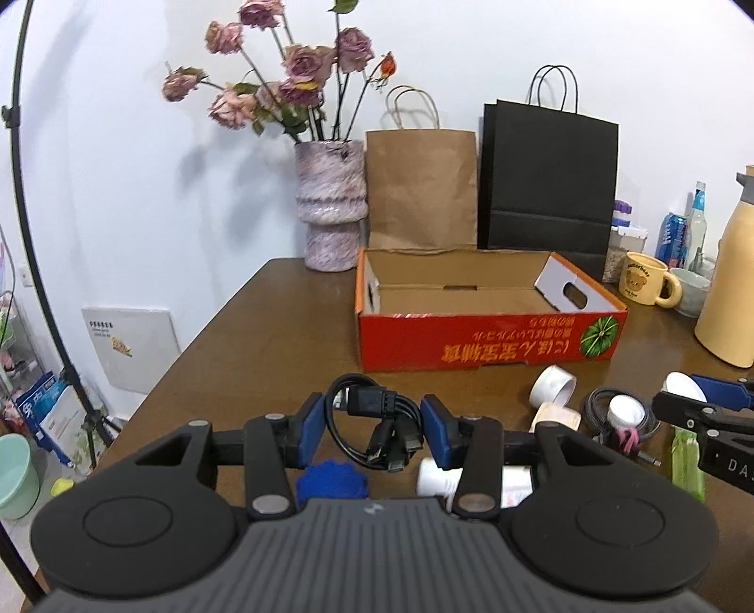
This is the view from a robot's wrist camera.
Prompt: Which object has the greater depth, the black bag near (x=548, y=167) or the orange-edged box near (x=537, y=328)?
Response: the black bag

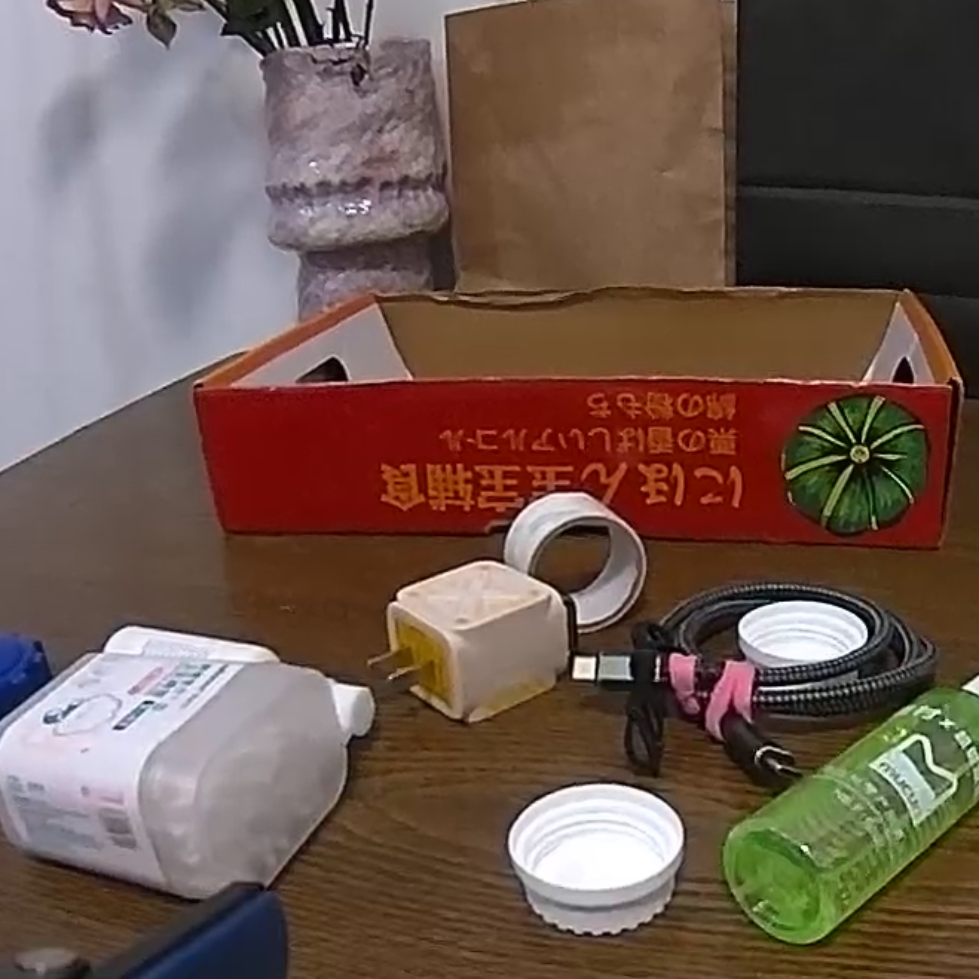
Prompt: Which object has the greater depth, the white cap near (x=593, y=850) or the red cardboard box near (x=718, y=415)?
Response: the red cardboard box

